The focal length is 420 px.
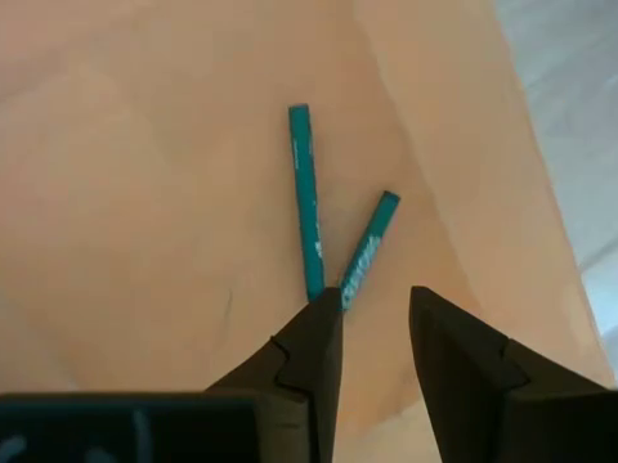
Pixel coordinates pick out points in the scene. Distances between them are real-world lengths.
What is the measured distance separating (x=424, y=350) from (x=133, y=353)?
0.13 meters

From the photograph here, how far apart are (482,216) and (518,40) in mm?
76

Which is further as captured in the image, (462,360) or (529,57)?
(529,57)

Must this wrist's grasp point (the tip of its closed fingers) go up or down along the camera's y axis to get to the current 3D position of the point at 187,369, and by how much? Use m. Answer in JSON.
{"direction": "down", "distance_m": 0.038}

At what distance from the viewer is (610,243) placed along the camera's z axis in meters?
0.20

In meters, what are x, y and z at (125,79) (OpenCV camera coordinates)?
(-0.064, -0.053, 0.150)

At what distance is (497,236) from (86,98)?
0.18 m

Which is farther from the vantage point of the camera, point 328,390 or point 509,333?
point 509,333

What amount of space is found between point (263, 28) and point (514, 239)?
5.61 inches

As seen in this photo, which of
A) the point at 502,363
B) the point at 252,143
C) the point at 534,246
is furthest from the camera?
the point at 534,246

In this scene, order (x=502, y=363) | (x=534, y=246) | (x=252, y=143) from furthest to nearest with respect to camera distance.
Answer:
1. (x=534, y=246)
2. (x=252, y=143)
3. (x=502, y=363)

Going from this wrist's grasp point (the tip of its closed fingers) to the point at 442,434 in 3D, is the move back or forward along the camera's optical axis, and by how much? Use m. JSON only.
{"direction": "back", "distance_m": 0.027}

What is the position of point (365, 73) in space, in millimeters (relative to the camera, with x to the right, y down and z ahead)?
(22, -62, 163)

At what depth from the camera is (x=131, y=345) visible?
17.1cm

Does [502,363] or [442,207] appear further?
[442,207]

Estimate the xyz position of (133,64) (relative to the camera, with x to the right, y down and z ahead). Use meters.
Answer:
(-0.061, -0.058, 0.150)

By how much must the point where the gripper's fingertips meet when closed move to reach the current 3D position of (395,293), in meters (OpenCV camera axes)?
(0.021, 0.008, 0.077)

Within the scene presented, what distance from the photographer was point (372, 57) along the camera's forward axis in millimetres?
162

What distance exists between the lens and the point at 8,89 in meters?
0.15

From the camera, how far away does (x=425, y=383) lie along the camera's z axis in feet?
0.30

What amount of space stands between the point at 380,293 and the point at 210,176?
0.09 m

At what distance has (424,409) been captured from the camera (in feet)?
0.66

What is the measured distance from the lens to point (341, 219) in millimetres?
174

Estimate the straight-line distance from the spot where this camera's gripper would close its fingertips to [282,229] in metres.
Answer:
0.07

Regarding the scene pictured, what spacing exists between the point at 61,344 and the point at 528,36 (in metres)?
0.23

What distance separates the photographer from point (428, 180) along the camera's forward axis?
0.580 feet

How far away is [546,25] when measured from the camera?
170 millimetres
